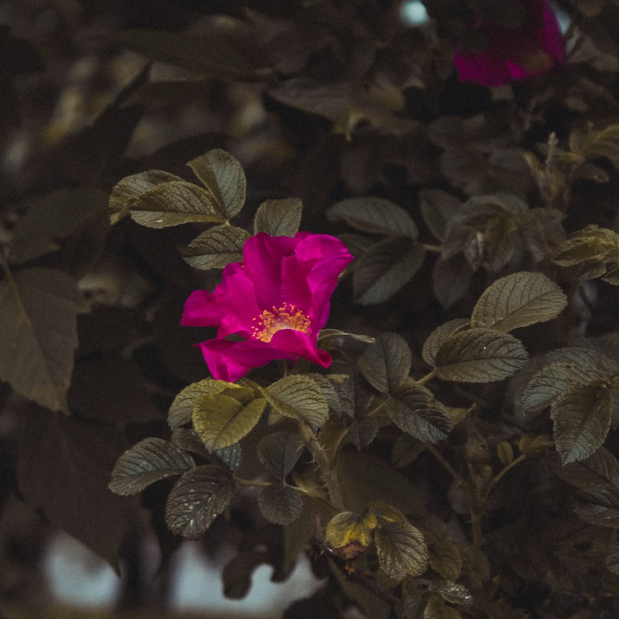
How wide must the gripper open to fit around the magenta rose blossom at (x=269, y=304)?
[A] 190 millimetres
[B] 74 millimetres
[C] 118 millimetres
B
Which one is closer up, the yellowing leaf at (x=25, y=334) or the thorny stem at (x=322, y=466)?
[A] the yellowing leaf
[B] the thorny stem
B
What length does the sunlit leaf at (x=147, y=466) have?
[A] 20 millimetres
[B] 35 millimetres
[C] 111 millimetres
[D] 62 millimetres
B
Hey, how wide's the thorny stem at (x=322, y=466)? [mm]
5 millimetres
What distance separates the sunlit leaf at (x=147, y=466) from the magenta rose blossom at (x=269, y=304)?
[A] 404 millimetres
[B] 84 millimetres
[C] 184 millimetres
B
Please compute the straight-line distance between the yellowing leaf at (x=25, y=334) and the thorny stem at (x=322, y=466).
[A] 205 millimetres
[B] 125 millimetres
A
